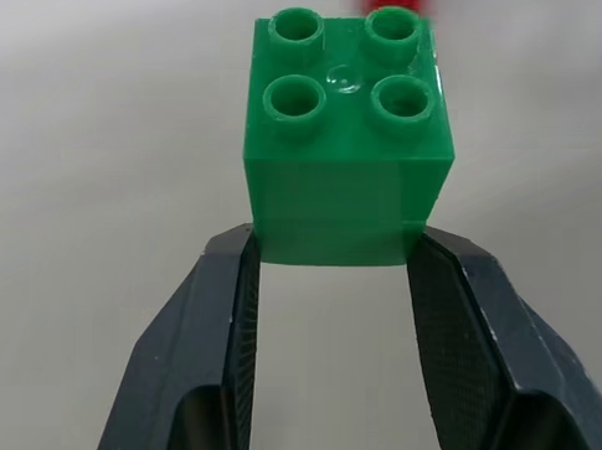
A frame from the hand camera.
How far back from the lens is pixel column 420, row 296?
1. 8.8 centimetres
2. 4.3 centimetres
1
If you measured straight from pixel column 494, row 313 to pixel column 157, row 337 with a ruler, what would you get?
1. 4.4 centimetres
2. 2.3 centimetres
1
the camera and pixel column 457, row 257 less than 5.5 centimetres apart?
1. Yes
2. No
2
